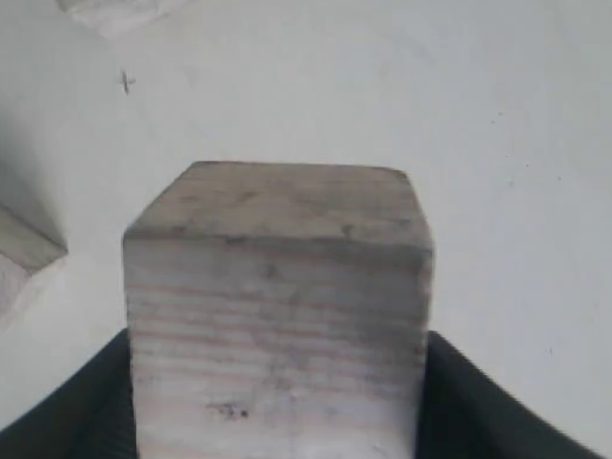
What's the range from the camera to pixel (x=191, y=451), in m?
Maybe 0.102 m.
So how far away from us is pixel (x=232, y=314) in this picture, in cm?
Approximately 9.4 cm.
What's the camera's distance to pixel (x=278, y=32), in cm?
Somewhere near 24.1 cm.
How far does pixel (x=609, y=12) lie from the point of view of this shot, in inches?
9.9 in from the camera.
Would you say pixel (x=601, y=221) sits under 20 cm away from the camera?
No.
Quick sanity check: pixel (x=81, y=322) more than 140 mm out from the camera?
Yes.
